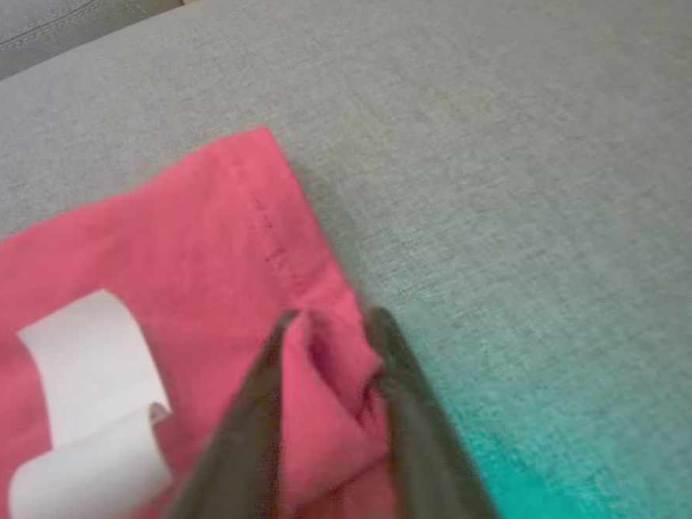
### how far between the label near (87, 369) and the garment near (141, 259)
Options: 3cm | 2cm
3cm

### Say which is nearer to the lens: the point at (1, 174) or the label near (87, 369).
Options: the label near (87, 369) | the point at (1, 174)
the label near (87, 369)

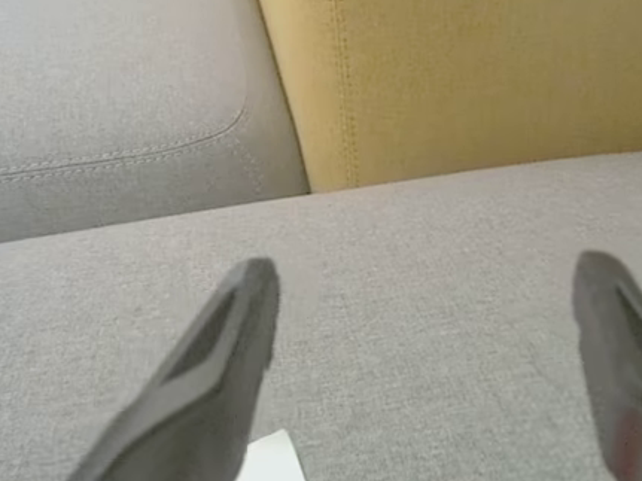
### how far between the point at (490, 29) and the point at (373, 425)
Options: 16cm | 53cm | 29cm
29cm

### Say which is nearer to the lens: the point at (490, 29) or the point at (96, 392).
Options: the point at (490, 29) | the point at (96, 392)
the point at (96, 392)

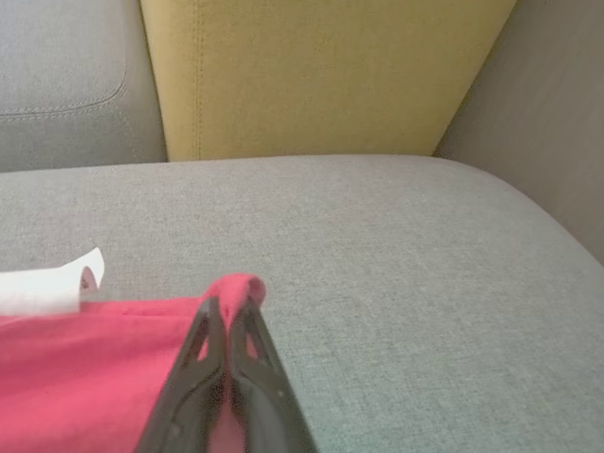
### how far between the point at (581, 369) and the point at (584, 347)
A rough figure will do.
2cm

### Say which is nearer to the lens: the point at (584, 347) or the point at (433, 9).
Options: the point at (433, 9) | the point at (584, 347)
the point at (584, 347)

